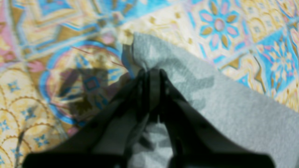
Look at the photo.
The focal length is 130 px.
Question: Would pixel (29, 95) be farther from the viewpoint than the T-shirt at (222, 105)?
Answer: no

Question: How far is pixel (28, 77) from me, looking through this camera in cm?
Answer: 12.0

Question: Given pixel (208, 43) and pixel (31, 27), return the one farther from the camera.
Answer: pixel (208, 43)

